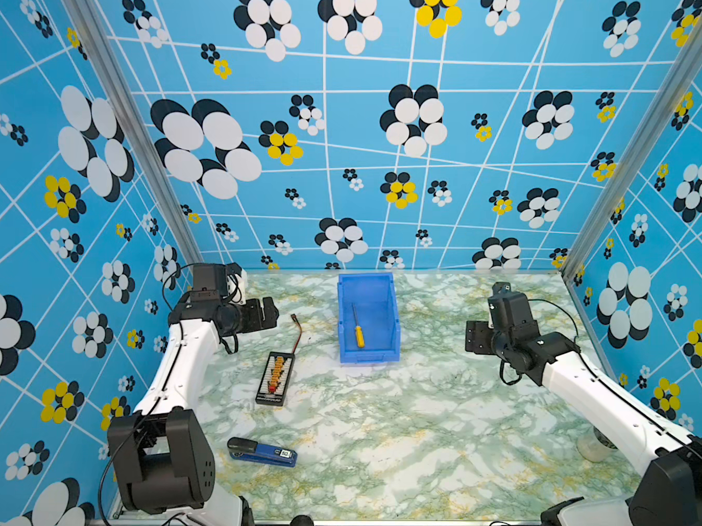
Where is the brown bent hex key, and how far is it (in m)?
(292, 315), 1.115 m
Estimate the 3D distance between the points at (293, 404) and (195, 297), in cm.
39.8
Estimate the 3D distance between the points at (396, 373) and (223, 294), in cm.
49.4
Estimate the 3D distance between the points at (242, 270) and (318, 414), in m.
0.387
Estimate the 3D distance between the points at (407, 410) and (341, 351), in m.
0.214
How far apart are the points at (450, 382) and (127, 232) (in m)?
0.861
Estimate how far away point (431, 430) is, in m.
0.902
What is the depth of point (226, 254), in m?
1.218
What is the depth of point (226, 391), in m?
0.970
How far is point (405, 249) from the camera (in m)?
1.217
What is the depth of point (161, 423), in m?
0.458
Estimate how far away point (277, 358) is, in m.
0.998
